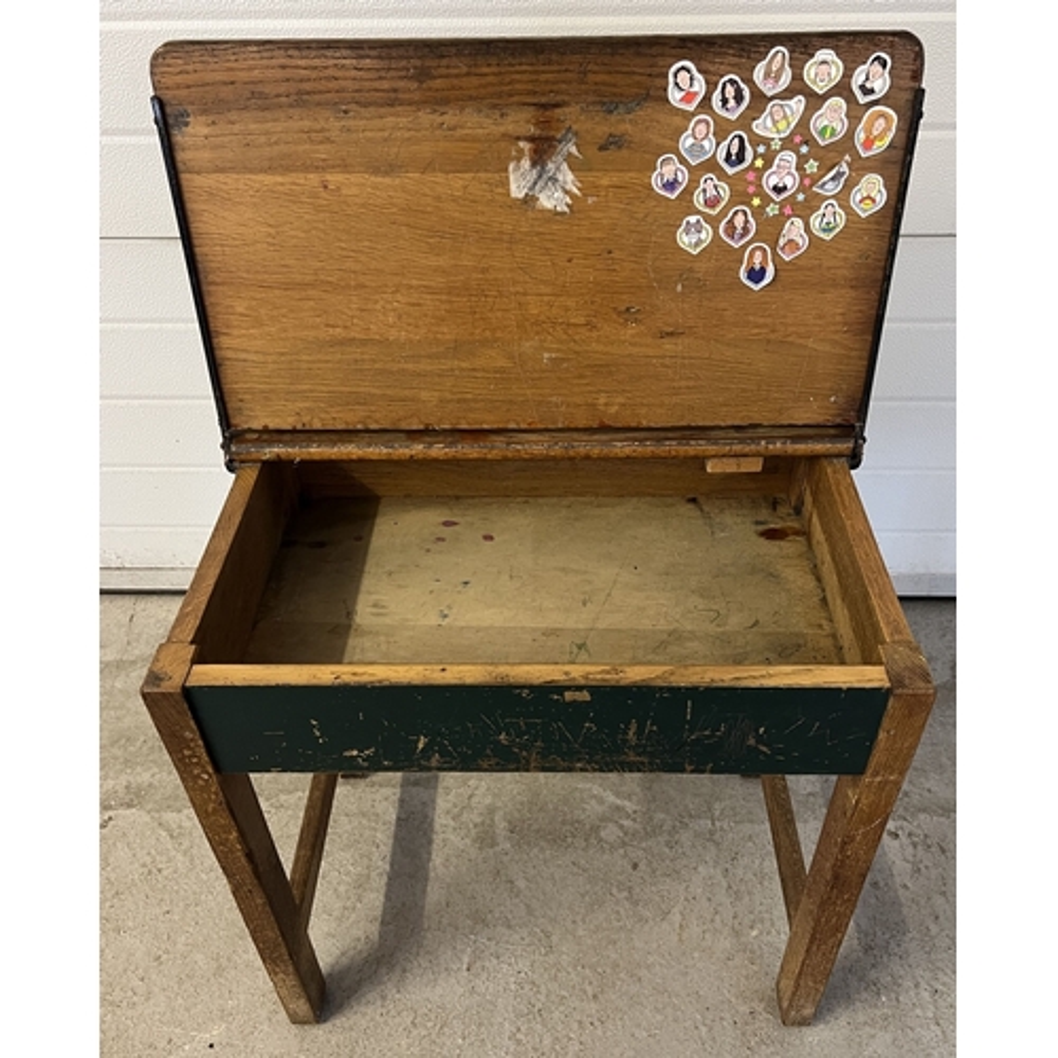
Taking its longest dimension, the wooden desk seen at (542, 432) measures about 0.89 m.
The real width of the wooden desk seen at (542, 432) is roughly 0.56 m.
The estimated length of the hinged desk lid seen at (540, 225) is 0.62 m.
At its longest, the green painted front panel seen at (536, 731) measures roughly 0.56 m.
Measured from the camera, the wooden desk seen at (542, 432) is 1.38 m away.
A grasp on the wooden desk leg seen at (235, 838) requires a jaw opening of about 0.05 m.
